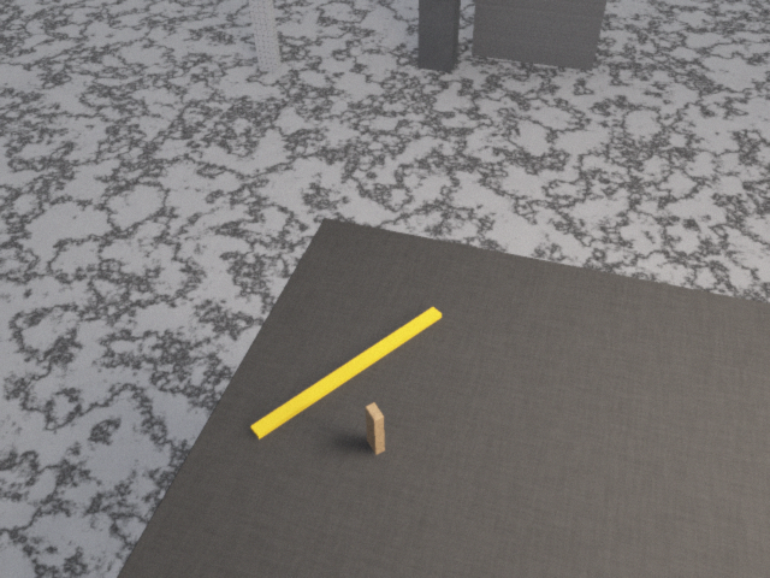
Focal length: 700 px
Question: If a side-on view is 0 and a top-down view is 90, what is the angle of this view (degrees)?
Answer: 46

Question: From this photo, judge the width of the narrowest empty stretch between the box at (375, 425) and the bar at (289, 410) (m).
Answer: 0.066

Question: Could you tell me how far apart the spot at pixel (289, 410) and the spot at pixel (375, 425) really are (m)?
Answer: 0.102

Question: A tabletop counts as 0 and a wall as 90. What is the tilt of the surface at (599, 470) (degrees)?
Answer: 0

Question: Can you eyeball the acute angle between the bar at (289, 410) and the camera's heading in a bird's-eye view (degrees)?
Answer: 51

